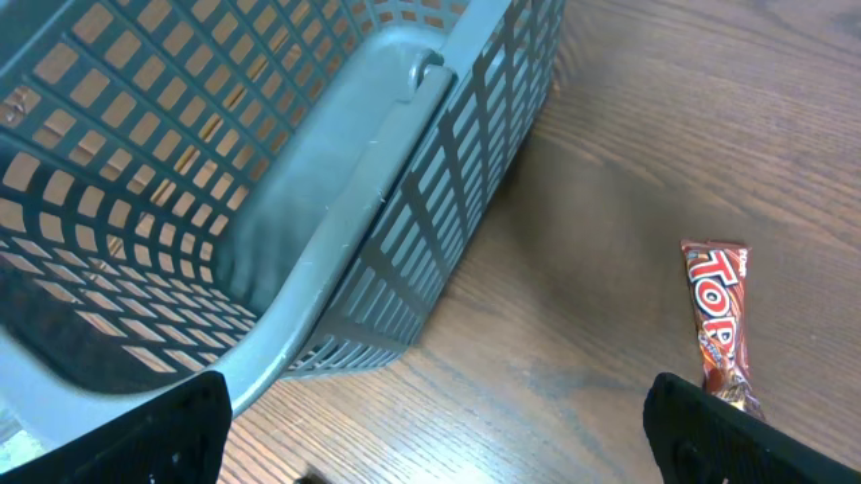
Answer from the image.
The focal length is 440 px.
Relative to the end effector, the grey basket near x=258, y=145 falls on the left.
To be level with the grey basket near x=258, y=145, the gripper must still advance 0.370 m.
